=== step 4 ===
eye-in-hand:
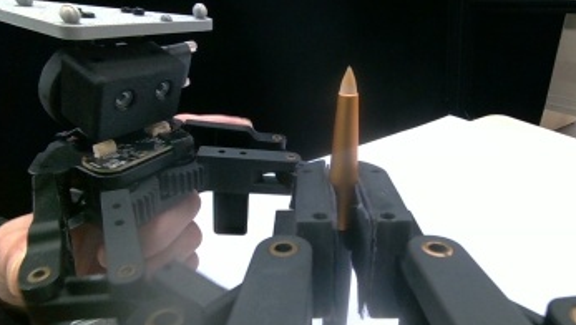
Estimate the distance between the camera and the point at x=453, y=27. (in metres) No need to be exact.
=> 1.22
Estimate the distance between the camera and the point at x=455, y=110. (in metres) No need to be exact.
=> 1.32
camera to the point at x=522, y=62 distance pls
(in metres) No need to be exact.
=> 1.17
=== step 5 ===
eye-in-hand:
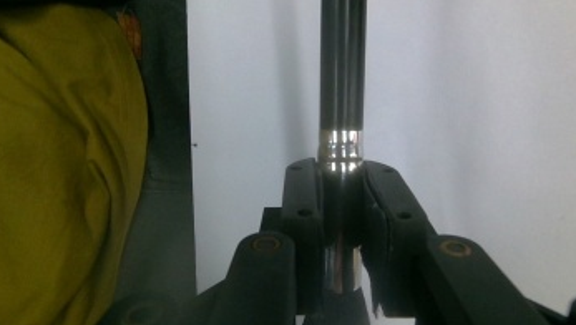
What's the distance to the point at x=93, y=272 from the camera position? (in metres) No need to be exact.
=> 0.27
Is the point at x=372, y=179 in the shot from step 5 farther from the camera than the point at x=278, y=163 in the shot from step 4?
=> No
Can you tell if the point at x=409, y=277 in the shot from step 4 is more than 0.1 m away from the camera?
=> No
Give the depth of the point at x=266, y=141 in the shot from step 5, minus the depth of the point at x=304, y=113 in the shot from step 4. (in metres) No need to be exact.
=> -0.94
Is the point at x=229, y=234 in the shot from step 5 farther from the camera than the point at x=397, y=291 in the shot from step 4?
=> Yes
